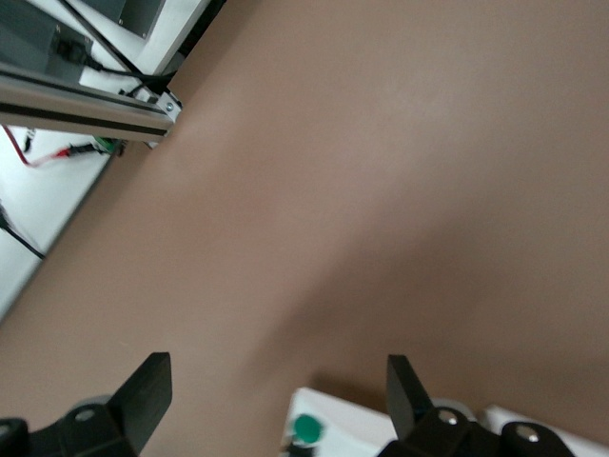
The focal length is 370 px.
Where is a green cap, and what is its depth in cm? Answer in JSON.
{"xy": [307, 427], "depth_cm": 44.7}
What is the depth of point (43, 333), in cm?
63.2
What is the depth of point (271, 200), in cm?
49.5
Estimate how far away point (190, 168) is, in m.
0.517
